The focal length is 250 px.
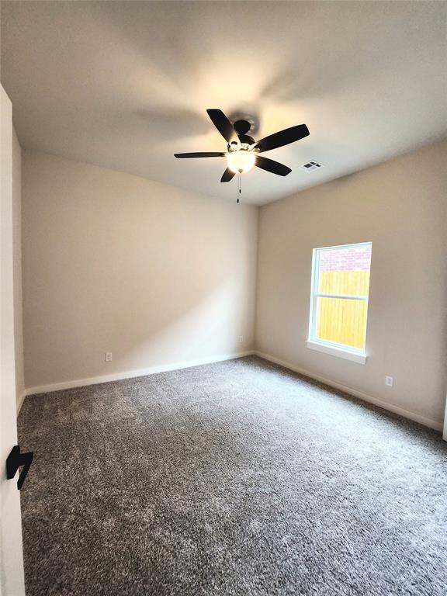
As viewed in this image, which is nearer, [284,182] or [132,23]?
[132,23]

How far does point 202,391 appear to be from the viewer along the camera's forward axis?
325 centimetres

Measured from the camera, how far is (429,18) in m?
1.34

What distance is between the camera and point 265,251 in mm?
4617

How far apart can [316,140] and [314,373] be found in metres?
3.00

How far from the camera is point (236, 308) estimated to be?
462 centimetres

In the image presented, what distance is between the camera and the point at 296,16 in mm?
1349

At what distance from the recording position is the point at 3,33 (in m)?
1.47

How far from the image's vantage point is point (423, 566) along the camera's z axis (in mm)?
1287

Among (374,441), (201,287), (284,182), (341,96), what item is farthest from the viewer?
(201,287)

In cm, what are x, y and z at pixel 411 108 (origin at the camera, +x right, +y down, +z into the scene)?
(150, -151, 201)

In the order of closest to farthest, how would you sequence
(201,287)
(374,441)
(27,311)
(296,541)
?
(296,541)
(374,441)
(27,311)
(201,287)

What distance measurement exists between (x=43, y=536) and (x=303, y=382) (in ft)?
10.0

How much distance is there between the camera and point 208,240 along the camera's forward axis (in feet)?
13.8

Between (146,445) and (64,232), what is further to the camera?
(64,232)

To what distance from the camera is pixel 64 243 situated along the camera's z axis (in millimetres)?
3082

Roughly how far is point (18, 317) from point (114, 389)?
135 cm

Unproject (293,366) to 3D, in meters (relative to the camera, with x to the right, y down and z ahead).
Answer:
(1.14, 1.11, 4.08)

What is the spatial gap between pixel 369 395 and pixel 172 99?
3677mm

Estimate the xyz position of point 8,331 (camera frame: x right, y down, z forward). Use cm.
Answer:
(-64, 10, 75)

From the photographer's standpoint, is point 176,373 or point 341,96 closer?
point 341,96

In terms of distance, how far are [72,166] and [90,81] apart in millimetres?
1520

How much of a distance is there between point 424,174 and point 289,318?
2.45m
